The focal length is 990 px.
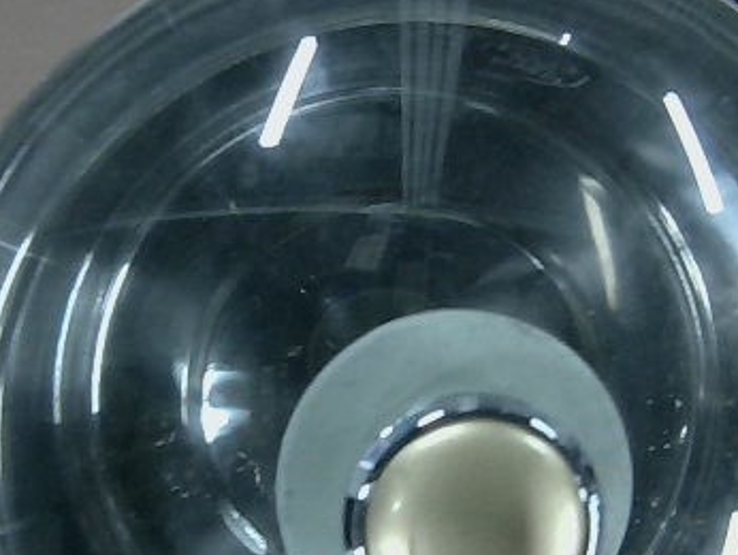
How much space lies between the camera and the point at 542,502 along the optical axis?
0.536 feet

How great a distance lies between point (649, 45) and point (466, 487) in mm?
122

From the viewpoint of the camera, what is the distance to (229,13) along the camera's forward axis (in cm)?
22.7

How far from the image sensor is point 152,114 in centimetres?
23.6

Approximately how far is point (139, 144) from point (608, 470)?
13.3 centimetres

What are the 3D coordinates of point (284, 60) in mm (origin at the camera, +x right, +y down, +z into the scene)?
(-20, -52, 240)

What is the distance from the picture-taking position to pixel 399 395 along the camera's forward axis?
17.8 centimetres

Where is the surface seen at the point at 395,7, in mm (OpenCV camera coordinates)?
(6, -63, 234)

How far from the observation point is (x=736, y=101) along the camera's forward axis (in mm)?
230

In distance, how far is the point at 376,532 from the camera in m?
0.164

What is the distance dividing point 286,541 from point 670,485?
0.130 metres

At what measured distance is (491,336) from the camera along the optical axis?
18.4 centimetres

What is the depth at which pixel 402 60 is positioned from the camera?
245 mm

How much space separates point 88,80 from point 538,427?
0.429 feet

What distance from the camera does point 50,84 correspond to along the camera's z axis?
0.739 feet

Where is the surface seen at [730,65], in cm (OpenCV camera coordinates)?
(8.2, -4.8, 22.6)

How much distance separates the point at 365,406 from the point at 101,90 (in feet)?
0.334
